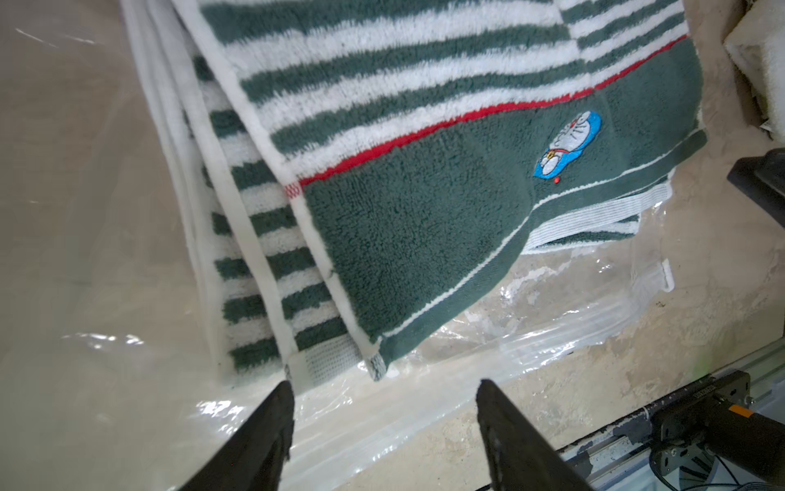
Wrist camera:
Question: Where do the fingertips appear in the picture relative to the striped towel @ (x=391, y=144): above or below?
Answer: below

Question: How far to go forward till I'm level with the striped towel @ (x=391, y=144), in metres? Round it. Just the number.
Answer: 0.05

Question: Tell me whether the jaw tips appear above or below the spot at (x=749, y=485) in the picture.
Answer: above

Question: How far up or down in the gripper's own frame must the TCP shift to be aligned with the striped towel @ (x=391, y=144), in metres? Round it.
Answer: up 0.07

